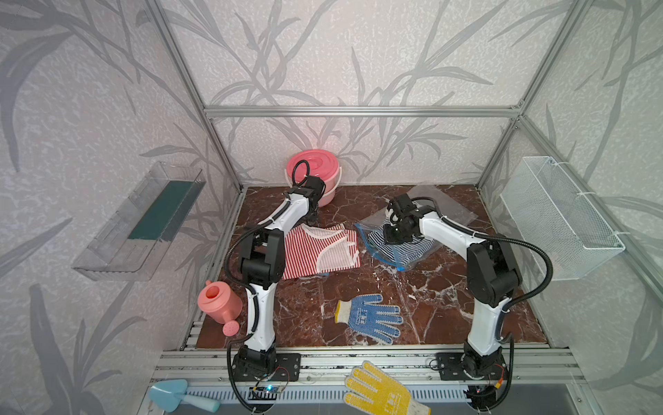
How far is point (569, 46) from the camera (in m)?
0.772
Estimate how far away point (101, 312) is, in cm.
59.2
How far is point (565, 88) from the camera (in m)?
0.795
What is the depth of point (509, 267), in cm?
52.7
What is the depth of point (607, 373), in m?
0.669
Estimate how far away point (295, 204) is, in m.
0.686
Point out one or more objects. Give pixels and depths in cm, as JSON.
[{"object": "white wire mesh basket", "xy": [577, 240], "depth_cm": 61.5}, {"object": "pink watering can", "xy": [217, 300], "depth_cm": 76.5}, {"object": "yellow dotted work glove", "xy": [388, 393], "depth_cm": 70.6}, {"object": "blue dotted work glove", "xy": [363, 314], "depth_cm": 84.6}]
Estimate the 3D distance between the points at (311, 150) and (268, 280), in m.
0.686
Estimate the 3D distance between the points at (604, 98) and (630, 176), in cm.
22.3
